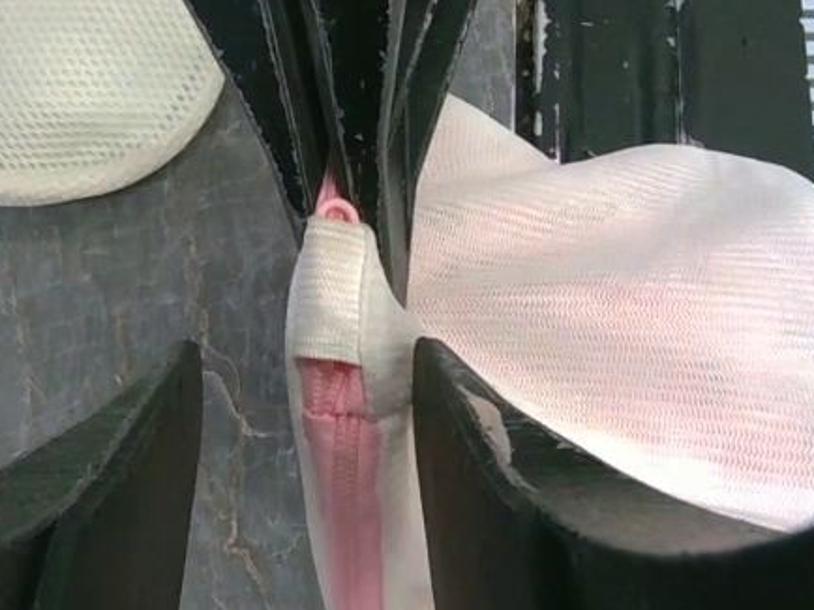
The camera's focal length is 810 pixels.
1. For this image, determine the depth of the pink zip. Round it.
Somewhere near 14 centimetres.
